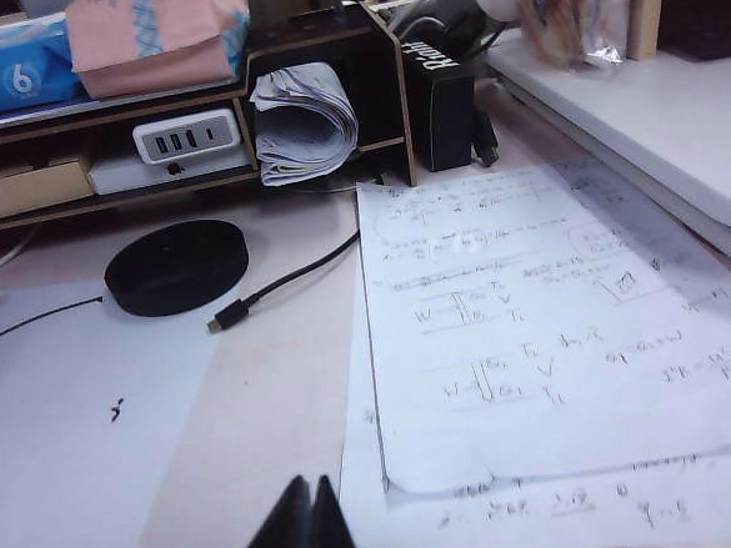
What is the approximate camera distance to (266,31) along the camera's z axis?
545 millimetres

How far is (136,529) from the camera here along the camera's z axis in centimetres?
25.2

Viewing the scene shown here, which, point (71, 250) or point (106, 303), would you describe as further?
point (71, 250)

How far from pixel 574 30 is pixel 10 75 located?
43.2 centimetres

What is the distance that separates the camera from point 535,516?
225 mm

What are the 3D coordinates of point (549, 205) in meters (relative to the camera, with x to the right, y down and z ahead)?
(0.136, -0.051, 0.420)

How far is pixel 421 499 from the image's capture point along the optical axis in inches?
9.38

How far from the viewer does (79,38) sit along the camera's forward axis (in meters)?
0.390

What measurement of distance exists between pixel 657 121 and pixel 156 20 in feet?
1.145

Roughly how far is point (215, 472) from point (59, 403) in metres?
0.120

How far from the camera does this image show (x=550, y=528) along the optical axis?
0.220m

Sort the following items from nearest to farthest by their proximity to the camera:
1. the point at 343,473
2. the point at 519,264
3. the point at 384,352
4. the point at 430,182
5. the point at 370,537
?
the point at 370,537
the point at 343,473
the point at 384,352
the point at 519,264
the point at 430,182

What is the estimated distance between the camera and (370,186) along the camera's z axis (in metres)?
0.490

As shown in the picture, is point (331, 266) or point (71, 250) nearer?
point (331, 266)

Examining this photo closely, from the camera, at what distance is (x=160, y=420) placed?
0.304 m

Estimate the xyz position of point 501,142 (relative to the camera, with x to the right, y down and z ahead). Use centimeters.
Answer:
(12.7, -12.2, 52.7)

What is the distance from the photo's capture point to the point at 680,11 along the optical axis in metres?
0.470

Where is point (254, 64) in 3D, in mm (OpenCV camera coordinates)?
(-96, -182, 492)

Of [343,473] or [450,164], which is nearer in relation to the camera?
[343,473]

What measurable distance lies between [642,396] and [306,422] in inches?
6.29

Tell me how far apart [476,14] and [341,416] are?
0.478m

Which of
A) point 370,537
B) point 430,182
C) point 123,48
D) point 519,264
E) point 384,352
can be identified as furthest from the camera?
point 430,182

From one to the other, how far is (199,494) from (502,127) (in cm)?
43.8
